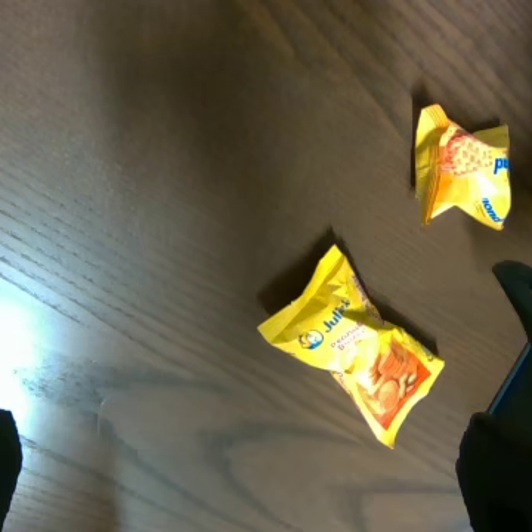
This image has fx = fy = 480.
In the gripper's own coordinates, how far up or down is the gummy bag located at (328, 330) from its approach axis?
7.7 centimetres down

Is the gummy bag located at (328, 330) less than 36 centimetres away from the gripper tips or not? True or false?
true

